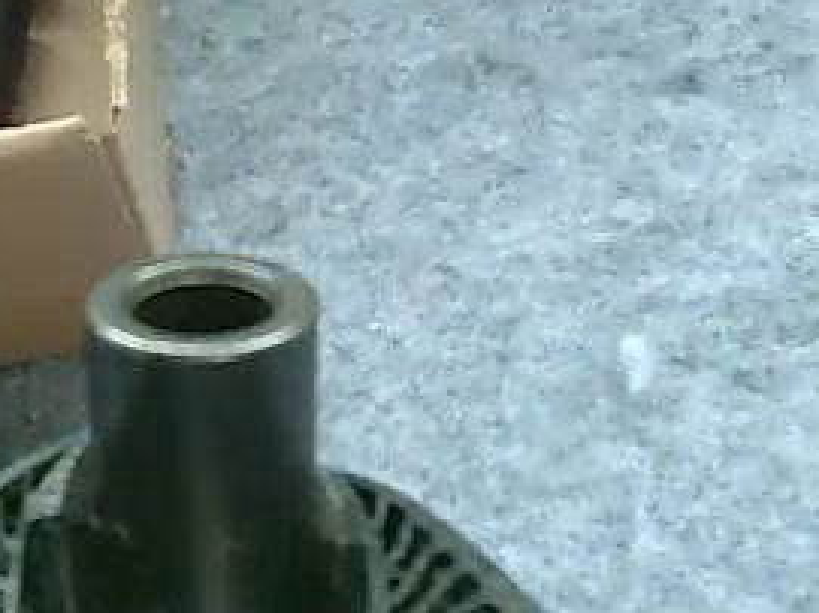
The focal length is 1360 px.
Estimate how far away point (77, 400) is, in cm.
21.6
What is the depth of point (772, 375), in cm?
19.8
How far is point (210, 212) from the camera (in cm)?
23.3
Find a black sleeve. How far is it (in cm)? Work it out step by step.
Position in the image: (194, 457)
Edges: (72, 503), (323, 470)
Apparent size = √((323 − 72)² + (503 − 470)²) = 253 px
Real size ≈ 2.0 cm
Distance = focal length × real size / apparent size = 1360 × 2.0 / 253 = 10.8 cm
